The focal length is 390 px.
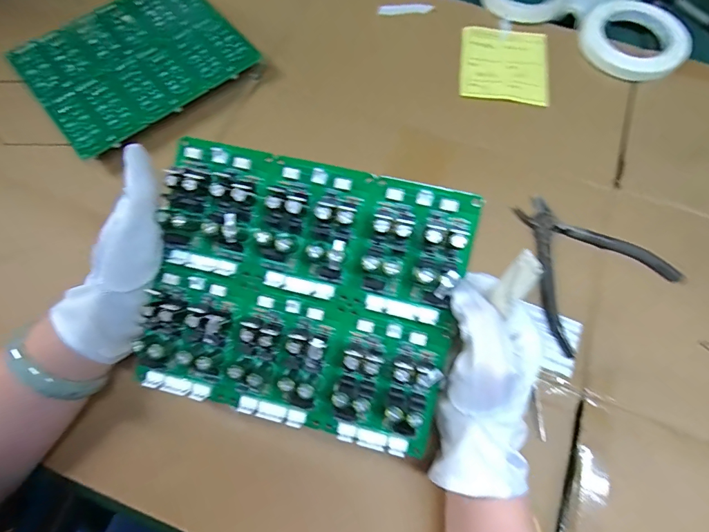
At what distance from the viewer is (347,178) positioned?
0.26m

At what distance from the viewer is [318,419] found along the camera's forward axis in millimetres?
270

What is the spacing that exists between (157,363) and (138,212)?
108 mm

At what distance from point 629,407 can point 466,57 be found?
1.300ft

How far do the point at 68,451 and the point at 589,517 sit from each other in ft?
1.32

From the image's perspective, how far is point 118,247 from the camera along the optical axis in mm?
253

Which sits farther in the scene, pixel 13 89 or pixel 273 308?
pixel 13 89

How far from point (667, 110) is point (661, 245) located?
0.532 feet

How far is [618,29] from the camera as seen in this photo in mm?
475

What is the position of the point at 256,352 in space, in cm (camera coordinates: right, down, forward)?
(-6.5, 5.7, 25.9)

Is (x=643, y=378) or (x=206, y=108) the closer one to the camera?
(x=643, y=378)

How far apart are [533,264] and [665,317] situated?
0.745ft

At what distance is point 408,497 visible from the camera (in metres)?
0.30

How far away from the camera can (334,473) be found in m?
0.32

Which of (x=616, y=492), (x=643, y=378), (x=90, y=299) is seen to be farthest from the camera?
(x=643, y=378)

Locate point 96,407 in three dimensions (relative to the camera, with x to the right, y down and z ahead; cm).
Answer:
(-20.7, 11.4, 31.6)

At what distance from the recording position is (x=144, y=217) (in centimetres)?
25.4

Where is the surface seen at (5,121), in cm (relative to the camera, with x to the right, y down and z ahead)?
(-34.1, -14.1, 38.5)

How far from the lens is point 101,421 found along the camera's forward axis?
31.4 centimetres

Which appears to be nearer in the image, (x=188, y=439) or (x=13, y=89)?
(x=188, y=439)

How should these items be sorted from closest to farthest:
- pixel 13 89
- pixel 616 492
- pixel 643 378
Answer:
pixel 616 492, pixel 643 378, pixel 13 89

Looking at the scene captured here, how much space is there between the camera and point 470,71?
45.3cm

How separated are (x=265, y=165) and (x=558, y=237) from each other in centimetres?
27.9
